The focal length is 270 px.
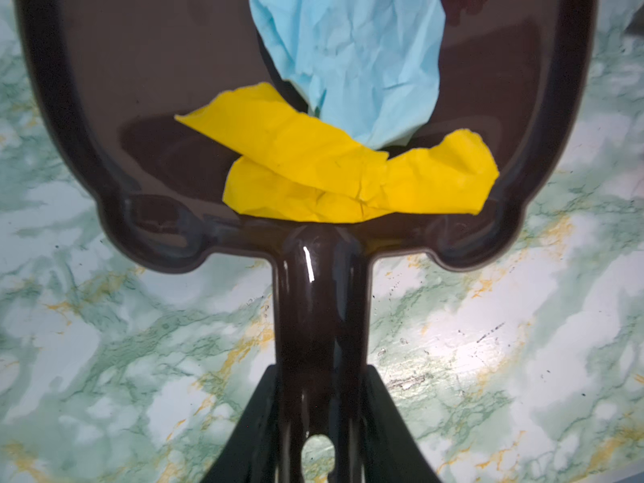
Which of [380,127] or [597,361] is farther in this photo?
[597,361]

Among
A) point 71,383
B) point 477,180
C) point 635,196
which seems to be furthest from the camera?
point 635,196

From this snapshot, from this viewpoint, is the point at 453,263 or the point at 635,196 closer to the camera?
the point at 453,263

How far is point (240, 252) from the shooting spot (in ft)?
0.27

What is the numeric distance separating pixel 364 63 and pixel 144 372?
249 millimetres

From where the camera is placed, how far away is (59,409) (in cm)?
21.1

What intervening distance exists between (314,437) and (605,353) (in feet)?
0.96

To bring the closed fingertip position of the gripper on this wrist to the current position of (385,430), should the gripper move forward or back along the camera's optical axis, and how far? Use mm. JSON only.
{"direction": "back", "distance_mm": 34}

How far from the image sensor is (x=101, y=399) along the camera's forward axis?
21.3 centimetres

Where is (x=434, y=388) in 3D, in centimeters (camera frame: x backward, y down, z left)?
(-22.4, 10.9, -9.0)

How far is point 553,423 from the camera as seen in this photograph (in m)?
0.23

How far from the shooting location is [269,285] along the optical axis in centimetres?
22.2

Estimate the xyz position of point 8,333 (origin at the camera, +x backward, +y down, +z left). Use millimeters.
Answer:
(-211, 66, 242)

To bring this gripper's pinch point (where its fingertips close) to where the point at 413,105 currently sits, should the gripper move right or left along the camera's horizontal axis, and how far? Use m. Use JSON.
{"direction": "right", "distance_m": 0.032}

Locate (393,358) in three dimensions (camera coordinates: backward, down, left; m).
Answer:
(-0.224, 0.087, -0.058)

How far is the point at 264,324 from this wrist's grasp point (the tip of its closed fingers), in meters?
0.13

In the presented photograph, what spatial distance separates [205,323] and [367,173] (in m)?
0.19

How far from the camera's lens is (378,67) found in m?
0.09

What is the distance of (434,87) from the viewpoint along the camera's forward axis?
0.09m

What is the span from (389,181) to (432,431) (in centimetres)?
22.4

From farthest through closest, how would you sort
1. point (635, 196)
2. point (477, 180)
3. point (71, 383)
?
point (635, 196) → point (71, 383) → point (477, 180)

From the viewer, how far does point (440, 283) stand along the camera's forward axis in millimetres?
228

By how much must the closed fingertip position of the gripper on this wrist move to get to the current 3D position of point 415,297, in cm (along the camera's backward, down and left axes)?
(-13.0, -0.2, -7.9)

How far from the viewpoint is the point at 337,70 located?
0.09m

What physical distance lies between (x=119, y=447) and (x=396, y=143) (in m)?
0.28

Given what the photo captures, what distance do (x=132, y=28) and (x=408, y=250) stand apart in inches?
4.86

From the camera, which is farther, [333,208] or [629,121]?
[629,121]
